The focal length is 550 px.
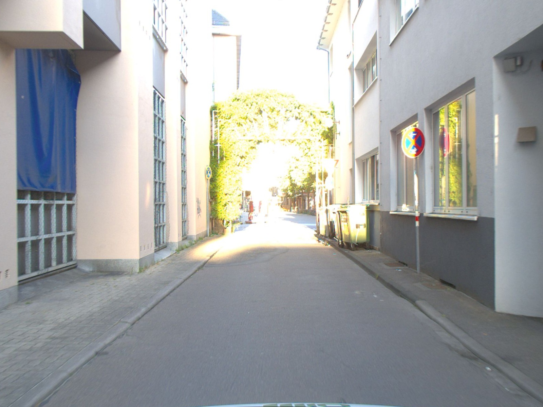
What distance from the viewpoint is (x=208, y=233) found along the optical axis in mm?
25386

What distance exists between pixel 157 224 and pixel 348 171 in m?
10.2

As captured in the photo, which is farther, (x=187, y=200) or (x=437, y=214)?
(x=187, y=200)

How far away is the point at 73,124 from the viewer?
11477 millimetres

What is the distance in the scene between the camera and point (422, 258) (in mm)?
11310

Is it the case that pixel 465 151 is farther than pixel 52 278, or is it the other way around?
pixel 52 278

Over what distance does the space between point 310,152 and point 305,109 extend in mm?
2040

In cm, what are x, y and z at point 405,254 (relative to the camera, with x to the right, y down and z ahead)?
(317, 115, 1295)

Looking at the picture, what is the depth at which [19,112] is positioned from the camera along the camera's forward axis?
8921 mm

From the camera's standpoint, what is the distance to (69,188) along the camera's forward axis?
1120cm

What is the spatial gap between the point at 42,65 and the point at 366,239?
10.5m

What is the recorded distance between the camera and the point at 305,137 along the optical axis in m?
27.6

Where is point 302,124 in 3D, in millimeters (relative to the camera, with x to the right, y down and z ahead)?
(1578, -3807, 27718)

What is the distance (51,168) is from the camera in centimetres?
996

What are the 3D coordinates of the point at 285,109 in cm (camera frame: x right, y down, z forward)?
(68, -439, 2688)

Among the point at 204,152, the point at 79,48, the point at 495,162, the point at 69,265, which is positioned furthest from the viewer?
the point at 204,152

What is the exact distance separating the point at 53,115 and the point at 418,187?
7206 mm

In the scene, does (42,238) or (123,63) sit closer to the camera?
(42,238)

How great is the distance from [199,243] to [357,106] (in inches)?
300

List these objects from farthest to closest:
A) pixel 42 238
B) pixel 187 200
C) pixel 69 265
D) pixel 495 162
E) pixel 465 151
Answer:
1. pixel 187 200
2. pixel 69 265
3. pixel 42 238
4. pixel 465 151
5. pixel 495 162

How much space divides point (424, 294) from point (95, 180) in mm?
7131

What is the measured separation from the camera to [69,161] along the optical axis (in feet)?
37.4

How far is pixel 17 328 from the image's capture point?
6.47 meters
